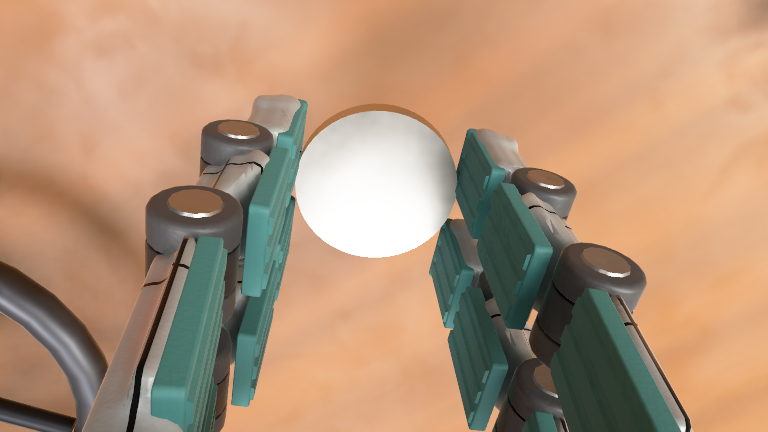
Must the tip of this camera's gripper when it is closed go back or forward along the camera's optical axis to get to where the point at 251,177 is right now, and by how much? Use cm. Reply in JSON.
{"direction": "back", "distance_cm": 3.9}

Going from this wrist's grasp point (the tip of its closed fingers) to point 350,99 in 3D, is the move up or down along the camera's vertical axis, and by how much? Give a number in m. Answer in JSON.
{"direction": "up", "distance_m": 0.045}

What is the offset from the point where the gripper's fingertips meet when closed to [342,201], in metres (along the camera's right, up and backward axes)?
(-0.009, 0.007, -0.013)

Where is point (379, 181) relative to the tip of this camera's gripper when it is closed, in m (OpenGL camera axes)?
(0.001, 0.012, -0.010)

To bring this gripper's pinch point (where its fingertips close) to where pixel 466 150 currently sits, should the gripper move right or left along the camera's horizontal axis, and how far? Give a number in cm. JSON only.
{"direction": "right", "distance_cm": 2.4}

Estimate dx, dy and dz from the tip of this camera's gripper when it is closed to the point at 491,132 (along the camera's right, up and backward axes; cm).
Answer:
(3.0, 2.5, -0.5)

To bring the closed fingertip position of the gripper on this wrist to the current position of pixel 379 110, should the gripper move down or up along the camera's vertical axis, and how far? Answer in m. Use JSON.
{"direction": "up", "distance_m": 0.030}

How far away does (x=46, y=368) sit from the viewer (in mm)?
263

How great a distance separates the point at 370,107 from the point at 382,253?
0.043m

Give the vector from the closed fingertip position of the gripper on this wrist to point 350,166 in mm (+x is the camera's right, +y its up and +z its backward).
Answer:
(-7, 16, -8)

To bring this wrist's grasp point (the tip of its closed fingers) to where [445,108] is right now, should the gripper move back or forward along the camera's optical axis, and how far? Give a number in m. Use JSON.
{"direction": "forward", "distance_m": 0.065}

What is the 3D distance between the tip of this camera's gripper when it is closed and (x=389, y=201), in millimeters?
15

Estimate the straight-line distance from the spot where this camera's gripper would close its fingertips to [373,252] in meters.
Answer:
0.022

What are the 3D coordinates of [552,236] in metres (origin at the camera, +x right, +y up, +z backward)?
(0.033, -0.004, -0.113)

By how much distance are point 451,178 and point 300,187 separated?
0.041 meters

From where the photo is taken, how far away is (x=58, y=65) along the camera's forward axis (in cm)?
20.1

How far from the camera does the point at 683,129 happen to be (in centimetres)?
22.1

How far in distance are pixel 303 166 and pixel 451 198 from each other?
4.1cm

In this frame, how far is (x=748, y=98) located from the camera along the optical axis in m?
0.217

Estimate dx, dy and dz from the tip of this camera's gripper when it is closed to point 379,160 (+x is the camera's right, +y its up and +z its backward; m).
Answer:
(0.001, 0.018, -0.007)
